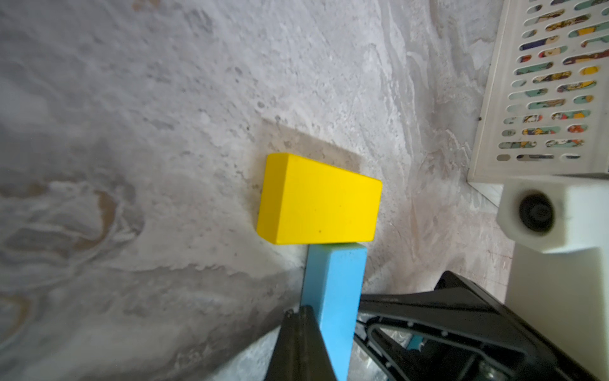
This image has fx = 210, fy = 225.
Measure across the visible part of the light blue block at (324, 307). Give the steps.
Real span: about 2.7 cm
Edge pixels: (301, 304), (357, 313)
Span in pixels = sqrt((357 - 301)^2 + (313 - 304)^2) = 57 px
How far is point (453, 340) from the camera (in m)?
0.103
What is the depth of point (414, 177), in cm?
15.9
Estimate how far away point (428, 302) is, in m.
0.116
